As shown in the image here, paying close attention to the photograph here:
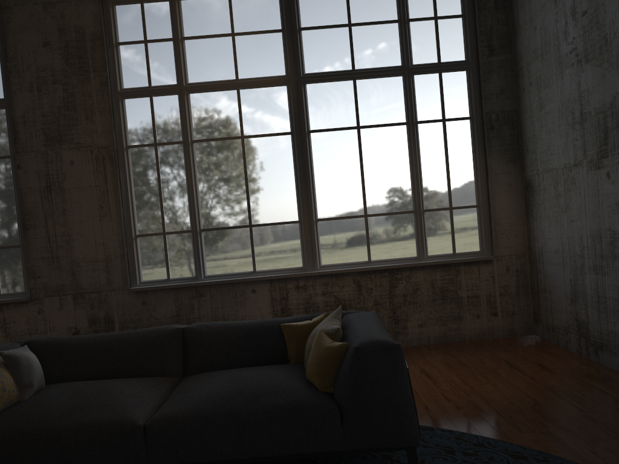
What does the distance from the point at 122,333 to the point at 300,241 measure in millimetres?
2807

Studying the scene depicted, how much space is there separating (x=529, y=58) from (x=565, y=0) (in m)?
0.86

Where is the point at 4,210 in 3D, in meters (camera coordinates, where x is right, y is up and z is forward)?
(-3.53, 0.45, 6.21)

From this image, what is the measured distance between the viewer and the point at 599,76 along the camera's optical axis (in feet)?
14.9

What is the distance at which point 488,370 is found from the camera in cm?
505

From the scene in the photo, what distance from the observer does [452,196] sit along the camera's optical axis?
248 inches

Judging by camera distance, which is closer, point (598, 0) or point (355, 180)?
point (598, 0)

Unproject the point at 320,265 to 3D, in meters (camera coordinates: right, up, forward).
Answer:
(0.12, -0.19, 6.29)

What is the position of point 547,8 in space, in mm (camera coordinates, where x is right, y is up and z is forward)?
(2368, 2396, 5320)

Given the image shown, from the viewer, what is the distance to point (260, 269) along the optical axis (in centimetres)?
629

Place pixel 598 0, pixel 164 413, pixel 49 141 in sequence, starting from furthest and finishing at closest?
pixel 49 141
pixel 598 0
pixel 164 413

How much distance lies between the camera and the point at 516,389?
442cm

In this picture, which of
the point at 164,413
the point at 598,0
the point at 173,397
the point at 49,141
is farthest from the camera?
the point at 49,141

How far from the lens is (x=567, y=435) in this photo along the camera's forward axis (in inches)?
136

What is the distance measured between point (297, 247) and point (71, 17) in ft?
12.0

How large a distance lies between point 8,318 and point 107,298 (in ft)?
3.80

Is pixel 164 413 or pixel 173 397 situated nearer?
pixel 164 413

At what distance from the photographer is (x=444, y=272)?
247 inches

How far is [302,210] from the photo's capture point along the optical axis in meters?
6.25

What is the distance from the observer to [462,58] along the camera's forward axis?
6.26m

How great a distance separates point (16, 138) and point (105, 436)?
4.55m

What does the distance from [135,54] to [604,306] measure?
5583 millimetres

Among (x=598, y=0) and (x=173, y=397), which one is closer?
(x=173, y=397)
